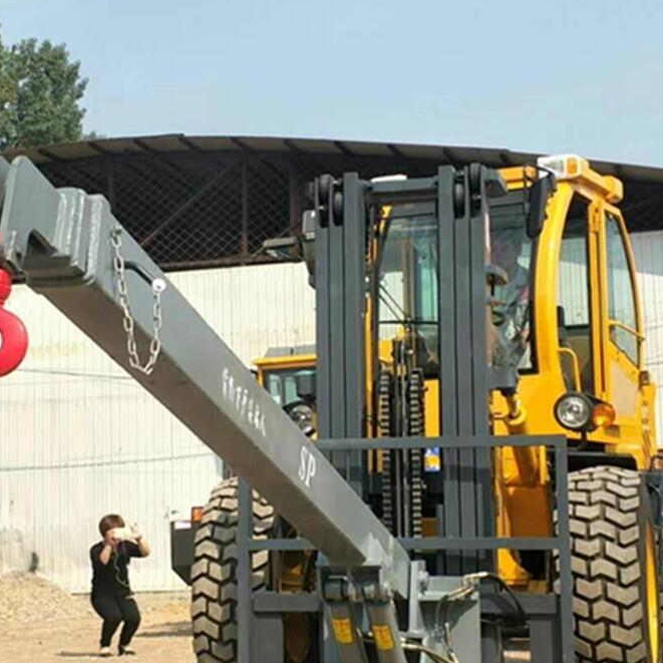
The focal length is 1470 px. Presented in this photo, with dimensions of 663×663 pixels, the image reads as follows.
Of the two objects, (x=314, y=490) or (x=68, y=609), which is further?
(x=68, y=609)

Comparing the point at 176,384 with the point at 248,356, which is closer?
the point at 176,384

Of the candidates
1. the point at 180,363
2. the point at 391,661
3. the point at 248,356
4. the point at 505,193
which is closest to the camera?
the point at 180,363

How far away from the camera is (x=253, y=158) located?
2250cm

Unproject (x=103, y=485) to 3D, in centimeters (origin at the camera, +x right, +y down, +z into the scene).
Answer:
(-358, 243, 2317)

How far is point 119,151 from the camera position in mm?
22943

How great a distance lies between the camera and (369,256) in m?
8.29

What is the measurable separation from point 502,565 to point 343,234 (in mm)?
1964

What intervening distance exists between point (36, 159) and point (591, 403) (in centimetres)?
1670

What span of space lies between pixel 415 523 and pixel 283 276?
598 inches

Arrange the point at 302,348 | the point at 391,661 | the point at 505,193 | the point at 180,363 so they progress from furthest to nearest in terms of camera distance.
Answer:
the point at 302,348 → the point at 505,193 → the point at 391,661 → the point at 180,363

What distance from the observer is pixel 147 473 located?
23042 mm

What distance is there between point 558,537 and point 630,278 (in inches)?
123

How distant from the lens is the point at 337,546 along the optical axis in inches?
251

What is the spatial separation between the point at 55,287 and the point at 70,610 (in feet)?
53.6

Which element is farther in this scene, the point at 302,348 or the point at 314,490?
the point at 302,348

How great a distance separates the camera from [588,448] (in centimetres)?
885

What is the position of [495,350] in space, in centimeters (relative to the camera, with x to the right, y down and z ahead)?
(90, 10, 802)

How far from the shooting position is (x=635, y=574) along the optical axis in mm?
7372

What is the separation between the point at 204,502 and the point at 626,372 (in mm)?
13842

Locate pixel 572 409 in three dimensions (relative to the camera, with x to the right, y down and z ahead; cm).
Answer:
(133, 43, 811)

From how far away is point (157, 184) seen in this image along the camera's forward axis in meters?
23.3

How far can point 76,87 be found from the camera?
52713 mm
